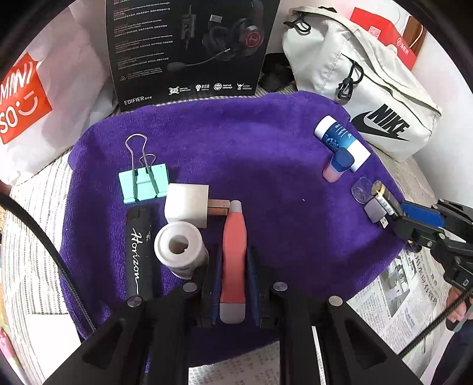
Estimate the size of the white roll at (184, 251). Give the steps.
Physical size ≈ 3.1 cm
Opposite edges: (162, 227), (198, 266)
Size in the image = √((198 - 162)² + (266 - 227)²) = 53 px
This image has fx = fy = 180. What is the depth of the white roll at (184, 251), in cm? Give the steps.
Depth = focal length · physical size / size in the image = 180 · 3.1 / 53 = 10.5 cm
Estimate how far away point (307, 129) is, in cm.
20.7
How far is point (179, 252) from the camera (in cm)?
10.8
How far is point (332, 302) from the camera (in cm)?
6.4
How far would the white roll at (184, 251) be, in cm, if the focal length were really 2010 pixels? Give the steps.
Depth = focal length · physical size / size in the image = 2010 · 3.1 / 53 = 117.6 cm
